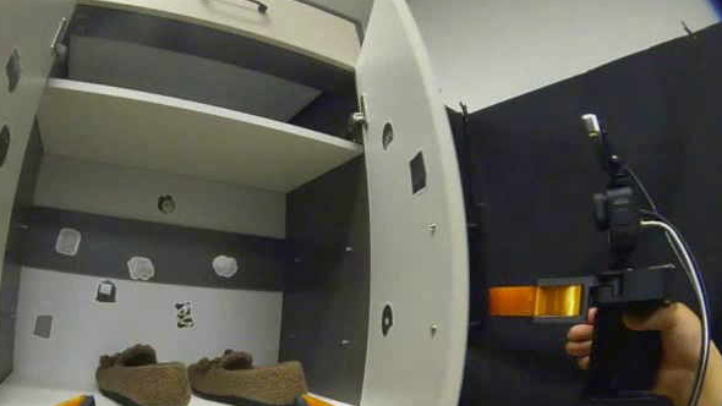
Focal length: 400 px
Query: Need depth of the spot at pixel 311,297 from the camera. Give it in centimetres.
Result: approx. 64.4 centimetres
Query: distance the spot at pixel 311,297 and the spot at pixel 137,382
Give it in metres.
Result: approx. 0.335 metres
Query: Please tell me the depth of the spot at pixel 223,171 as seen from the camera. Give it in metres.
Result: approx. 0.653 metres
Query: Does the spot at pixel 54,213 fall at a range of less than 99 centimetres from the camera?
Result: yes
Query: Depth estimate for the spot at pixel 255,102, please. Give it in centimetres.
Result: approx. 71.9 centimetres
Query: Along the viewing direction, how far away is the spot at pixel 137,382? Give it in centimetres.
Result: approx. 36.2 centimetres
